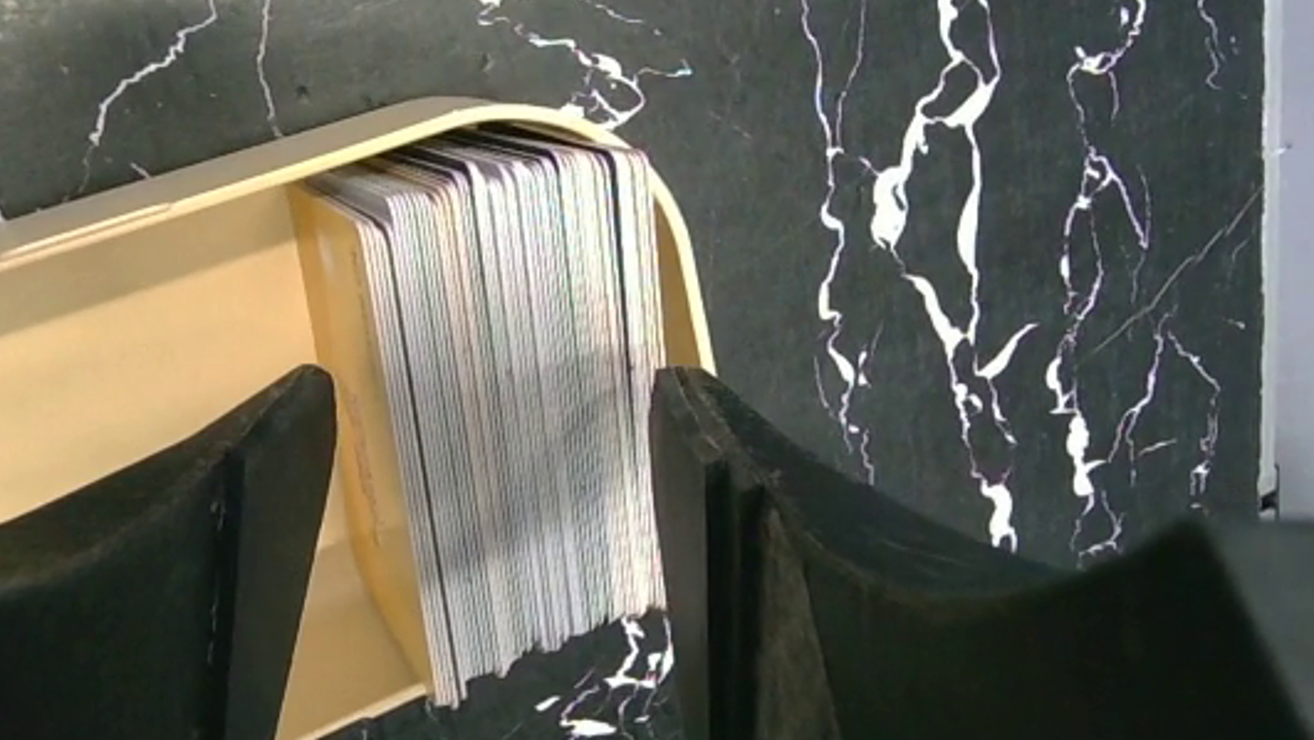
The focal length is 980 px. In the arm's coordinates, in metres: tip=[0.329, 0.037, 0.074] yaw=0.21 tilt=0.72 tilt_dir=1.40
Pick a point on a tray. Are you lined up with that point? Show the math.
Tray: pixel (48, 365)
Where the gripper would land if lowered vertically: (484, 377)
Offset right in the image ≈ -0.069 m
Offset up in the image ≈ -0.008 m
Image right, in the arm's axes = (cos(yaw), sin(yaw)) = (cos(0.21), sin(0.21)) = (0.978, 0.208)
Image up, in the arm's axes = (-sin(yaw), cos(yaw)) = (-0.208, 0.978)
Move = offset right × image right + offset up × image up = -0.069 × (0.978, 0.208) + (-0.008) × (-0.208, 0.978) = (-0.066, -0.022) m
New position = tip + move = (0.329, 0.037) + (-0.066, -0.022) = (0.263, 0.015) m
Distance to move = √((-0.066)² + (-0.022)²) = 0.070 m
Lined up (within 0.02 m)? 0.070 ≥ 0.02, so no
